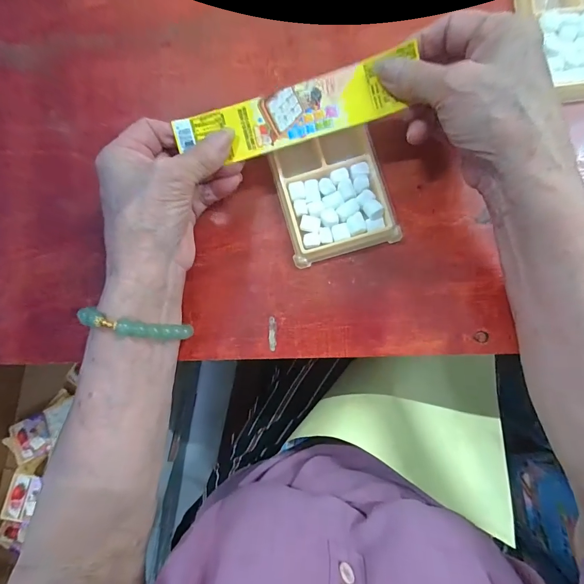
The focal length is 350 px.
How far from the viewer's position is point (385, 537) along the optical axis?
0.251m

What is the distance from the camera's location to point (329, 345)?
0.846ft

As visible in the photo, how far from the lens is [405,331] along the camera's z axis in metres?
0.251

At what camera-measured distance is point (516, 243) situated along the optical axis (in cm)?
19.9

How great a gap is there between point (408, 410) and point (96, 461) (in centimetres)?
27.1

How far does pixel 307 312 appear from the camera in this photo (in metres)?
0.262

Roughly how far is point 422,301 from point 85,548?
27.2 centimetres

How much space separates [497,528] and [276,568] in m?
0.239

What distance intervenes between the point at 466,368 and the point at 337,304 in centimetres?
21.7

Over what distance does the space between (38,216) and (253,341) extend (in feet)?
0.695

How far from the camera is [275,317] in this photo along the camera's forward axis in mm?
263

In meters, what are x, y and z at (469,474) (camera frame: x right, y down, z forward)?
(0.180, 0.185, 0.352)

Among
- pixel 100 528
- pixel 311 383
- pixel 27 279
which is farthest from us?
pixel 311 383

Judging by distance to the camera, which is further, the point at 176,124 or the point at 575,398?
the point at 176,124

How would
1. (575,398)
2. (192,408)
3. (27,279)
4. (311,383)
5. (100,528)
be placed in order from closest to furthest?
(575,398), (100,528), (27,279), (311,383), (192,408)

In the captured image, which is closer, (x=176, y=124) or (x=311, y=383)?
(x=176, y=124)

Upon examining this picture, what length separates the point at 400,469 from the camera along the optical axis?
31.2 centimetres

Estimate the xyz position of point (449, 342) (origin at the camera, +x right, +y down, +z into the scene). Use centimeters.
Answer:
(11.2, 3.6, 24.8)

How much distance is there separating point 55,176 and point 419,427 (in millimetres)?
400

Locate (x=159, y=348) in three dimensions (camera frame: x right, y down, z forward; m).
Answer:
(-0.088, 0.038, 0.232)

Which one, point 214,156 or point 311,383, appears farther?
point 311,383

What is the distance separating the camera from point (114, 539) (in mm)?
224

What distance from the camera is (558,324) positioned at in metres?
0.195
